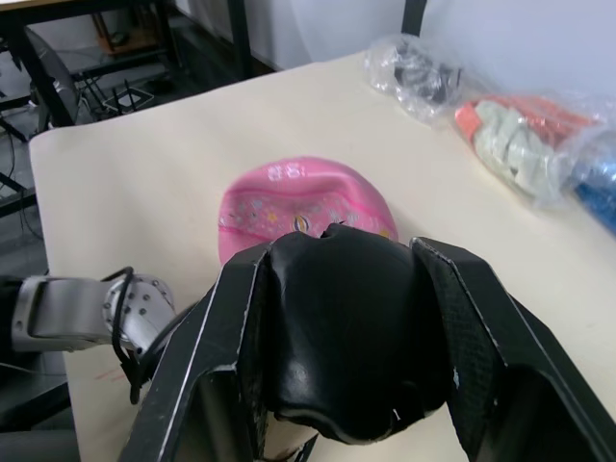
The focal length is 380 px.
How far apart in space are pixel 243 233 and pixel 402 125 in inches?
17.10

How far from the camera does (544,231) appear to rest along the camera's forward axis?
0.497m

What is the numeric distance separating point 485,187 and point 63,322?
21.92 inches

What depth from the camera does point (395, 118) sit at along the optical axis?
2.280 feet

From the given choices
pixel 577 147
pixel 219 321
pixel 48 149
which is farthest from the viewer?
pixel 48 149

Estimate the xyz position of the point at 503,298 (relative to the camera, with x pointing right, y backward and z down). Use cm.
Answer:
(3.4, -6.4, 1.2)

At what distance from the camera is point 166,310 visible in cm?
33.5

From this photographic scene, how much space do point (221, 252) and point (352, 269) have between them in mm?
307

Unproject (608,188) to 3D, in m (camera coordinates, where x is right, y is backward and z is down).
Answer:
(0.402, -0.487, -0.055)

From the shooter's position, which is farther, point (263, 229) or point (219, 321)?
point (263, 229)

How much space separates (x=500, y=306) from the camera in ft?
0.207

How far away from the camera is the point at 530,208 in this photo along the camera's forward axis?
52.8cm

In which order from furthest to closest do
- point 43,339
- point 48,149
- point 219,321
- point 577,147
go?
point 48,149 → point 577,147 → point 43,339 → point 219,321

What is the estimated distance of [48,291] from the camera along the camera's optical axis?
1.060 ft

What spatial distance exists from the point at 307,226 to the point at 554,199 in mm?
373

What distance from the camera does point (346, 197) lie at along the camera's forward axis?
1.149ft

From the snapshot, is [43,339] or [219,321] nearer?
[219,321]

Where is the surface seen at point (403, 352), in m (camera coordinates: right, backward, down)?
(0.019, -0.071, 0.024)

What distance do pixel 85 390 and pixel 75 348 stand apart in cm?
5.3

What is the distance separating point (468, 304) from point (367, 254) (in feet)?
0.083

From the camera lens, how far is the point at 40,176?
61.0 cm

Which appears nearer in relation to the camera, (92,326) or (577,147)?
(92,326)

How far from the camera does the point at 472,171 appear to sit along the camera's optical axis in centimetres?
58.7
